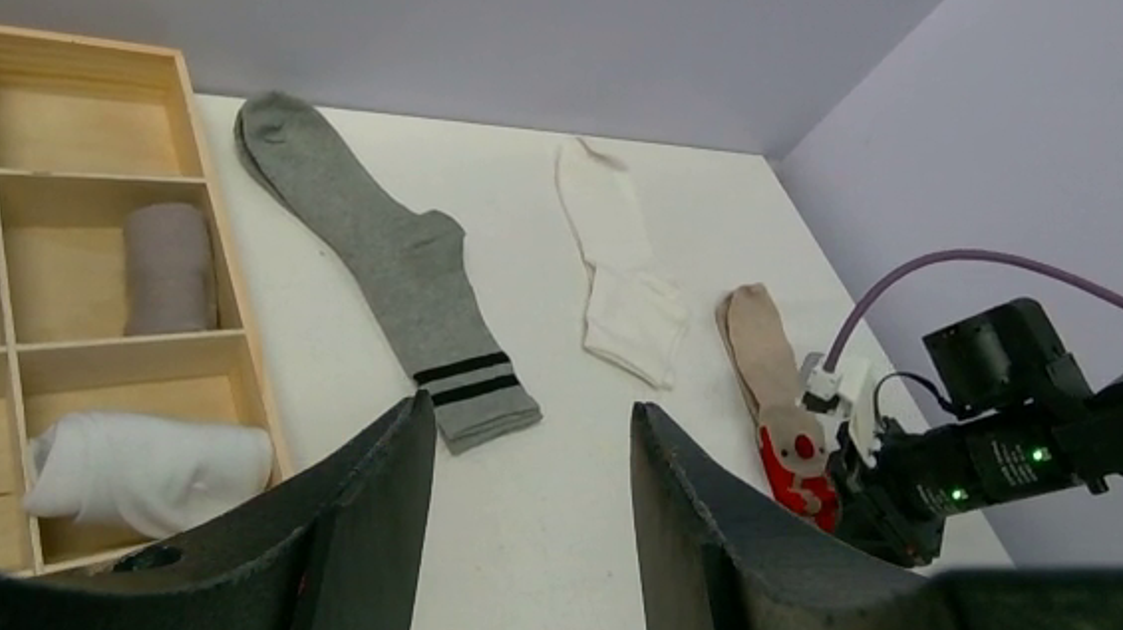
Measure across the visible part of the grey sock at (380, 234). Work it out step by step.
Actual span ≈ 30.6 cm
Edge pixels: (278, 94), (521, 428)
Span in the image = sqrt((521 - 278)^2 + (428 - 94)^2) = 413 px
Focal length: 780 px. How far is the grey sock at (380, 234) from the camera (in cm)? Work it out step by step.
Depth = focal length * actual span / span in the image = 780 * 30.6 / 413 = 57.8 cm
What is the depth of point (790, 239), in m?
0.895
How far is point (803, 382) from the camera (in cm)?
54.2
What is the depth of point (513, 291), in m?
0.622
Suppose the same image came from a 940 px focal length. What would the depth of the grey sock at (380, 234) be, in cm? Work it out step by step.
Depth = focal length * actual span / span in the image = 940 * 30.6 / 413 = 69.6 cm
